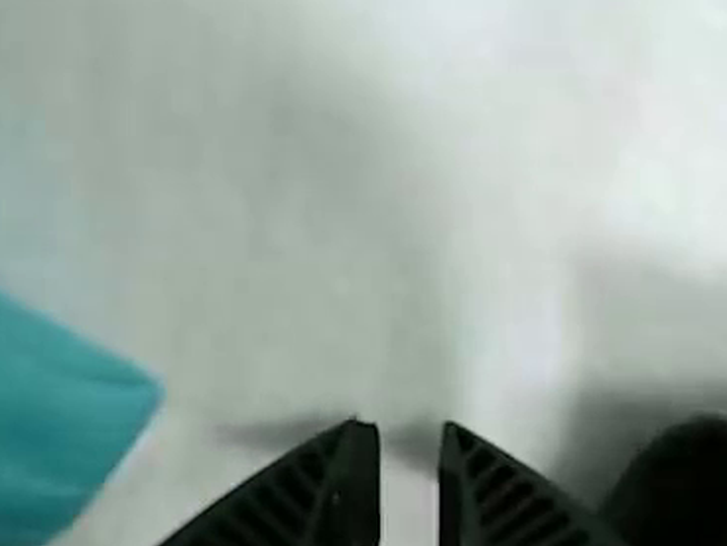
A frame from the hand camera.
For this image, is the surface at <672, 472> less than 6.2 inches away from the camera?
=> Yes
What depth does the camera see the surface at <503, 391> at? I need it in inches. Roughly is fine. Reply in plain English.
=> Looks like 5 inches.
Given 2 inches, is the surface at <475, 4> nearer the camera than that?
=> No
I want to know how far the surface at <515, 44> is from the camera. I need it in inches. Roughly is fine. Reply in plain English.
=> The camera is 4 inches from the surface at <515, 44>.
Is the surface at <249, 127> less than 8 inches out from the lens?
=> Yes
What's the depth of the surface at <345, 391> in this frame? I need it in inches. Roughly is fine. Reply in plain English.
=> 5 inches.
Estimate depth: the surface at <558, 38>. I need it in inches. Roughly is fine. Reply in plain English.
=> Somewhere near 4 inches.
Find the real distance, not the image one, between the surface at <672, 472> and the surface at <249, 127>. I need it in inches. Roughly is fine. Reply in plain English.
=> About 3 inches.
